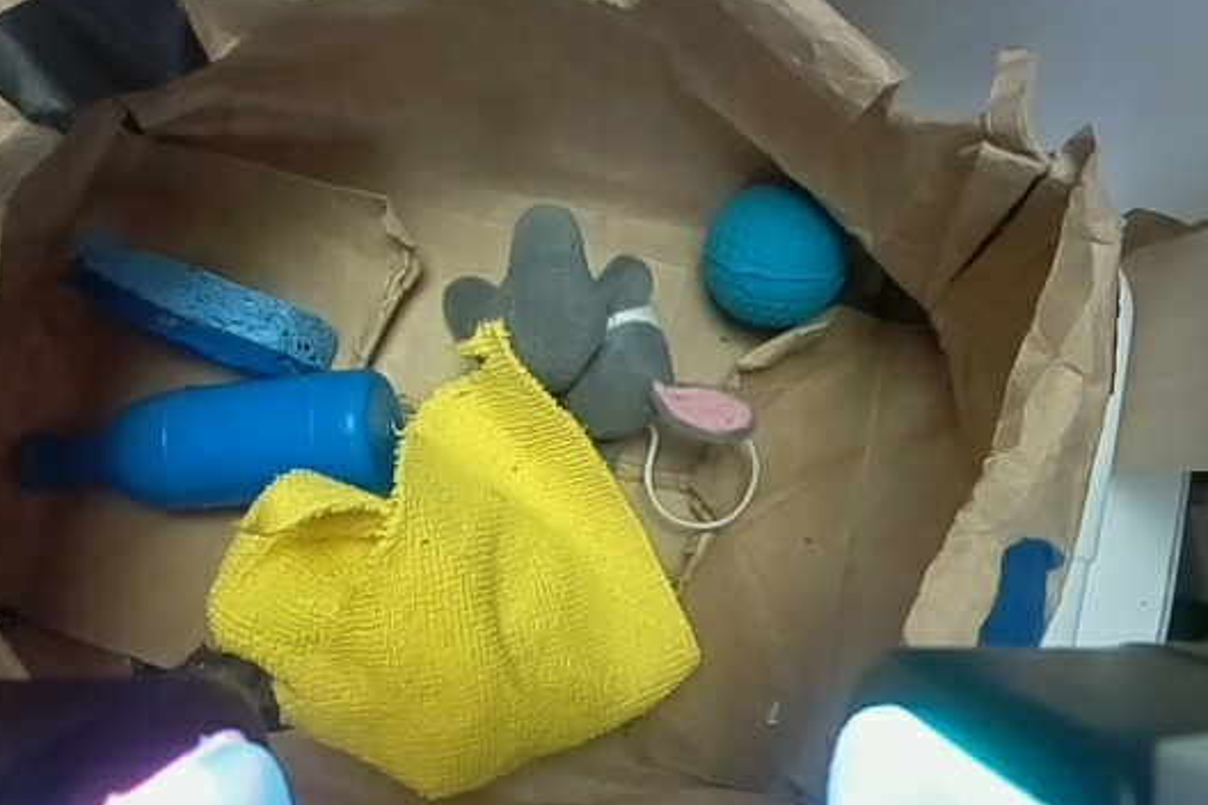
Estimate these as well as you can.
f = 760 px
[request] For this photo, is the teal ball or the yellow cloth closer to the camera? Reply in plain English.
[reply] Pretty sure it's the yellow cloth.
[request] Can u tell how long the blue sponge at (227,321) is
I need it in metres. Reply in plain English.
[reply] It comes to about 0.075m.
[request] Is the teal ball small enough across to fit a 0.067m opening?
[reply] yep
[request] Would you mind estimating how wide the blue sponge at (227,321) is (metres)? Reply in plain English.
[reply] 0.020m wide.
